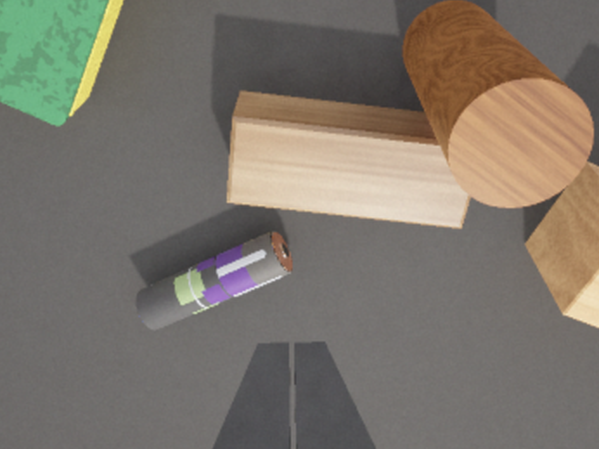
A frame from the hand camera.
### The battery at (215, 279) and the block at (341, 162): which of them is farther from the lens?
the battery

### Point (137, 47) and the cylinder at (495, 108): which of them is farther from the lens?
point (137, 47)

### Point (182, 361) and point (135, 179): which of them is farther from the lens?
point (182, 361)

